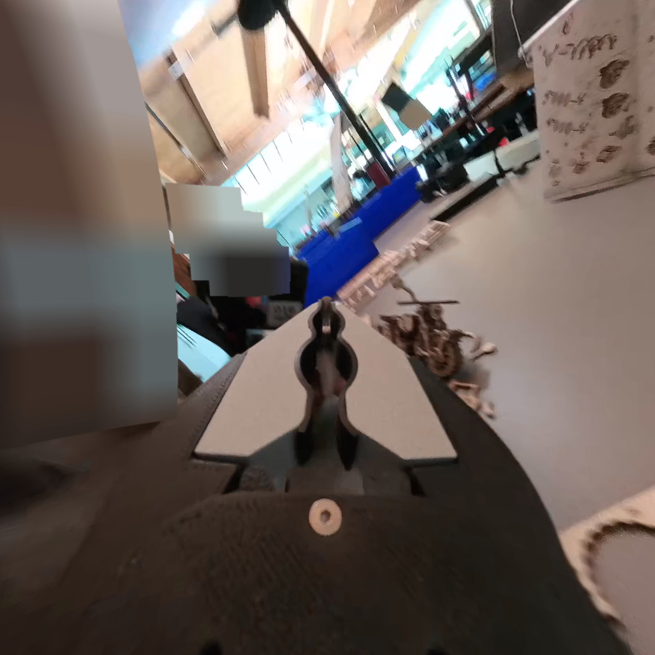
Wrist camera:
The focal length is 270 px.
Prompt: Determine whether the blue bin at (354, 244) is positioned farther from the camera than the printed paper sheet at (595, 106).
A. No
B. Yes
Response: B

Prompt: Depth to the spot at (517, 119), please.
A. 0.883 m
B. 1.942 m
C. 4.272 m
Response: B

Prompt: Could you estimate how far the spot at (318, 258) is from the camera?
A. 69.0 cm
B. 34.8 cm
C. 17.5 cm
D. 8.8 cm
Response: A

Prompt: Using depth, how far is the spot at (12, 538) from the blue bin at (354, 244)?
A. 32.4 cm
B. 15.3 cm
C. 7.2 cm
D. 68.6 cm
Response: D

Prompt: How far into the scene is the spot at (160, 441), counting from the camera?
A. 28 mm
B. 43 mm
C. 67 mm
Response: C

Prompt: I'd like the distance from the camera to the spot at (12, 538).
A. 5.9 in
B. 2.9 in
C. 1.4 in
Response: A

